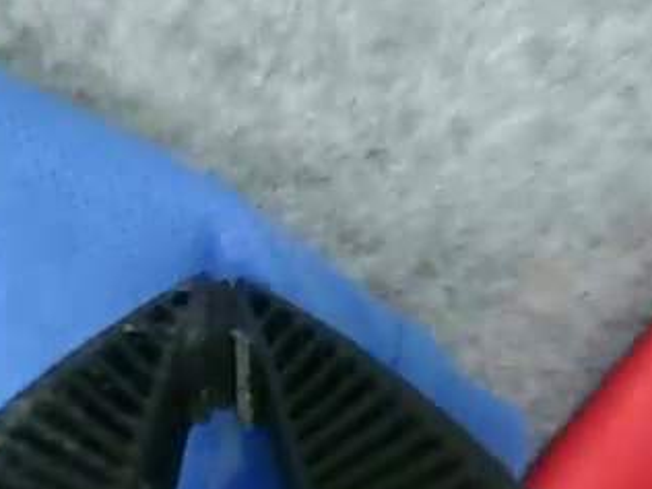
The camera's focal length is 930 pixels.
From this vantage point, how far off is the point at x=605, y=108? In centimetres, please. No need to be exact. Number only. 14
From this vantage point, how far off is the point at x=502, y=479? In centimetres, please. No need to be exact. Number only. 10
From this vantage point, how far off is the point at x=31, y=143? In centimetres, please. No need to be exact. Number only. 13
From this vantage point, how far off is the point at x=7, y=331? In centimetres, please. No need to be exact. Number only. 14
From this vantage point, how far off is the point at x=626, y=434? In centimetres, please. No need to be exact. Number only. 15
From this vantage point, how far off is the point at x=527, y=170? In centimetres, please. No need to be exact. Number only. 14
